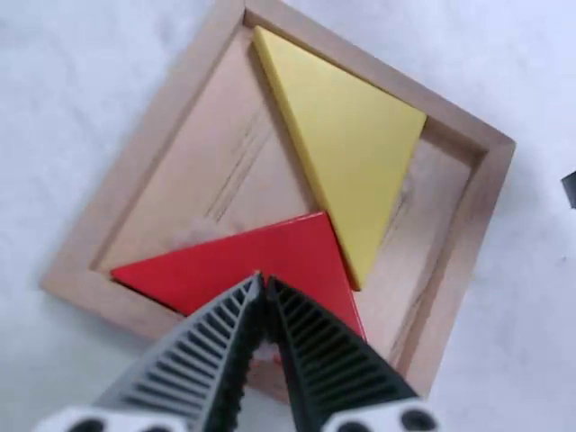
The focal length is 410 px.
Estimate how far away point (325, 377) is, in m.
0.087
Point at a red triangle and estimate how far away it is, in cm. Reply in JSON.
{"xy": [297, 249], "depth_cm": 14.2}
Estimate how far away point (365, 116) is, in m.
0.156
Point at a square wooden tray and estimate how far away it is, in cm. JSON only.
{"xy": [209, 157], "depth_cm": 14.4}
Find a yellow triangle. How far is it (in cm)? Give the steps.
Pixel: (355, 134)
Edges: (300, 160), (421, 112)
Size in pixels = √((421 - 300)² + (160 - 112)²) = 130 px
Real size ≈ 5.3 cm
Distance from the camera = focal length × real size / size in pixels = 410 × 5.3 / 130 = 16.7 cm
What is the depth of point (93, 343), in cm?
12.5
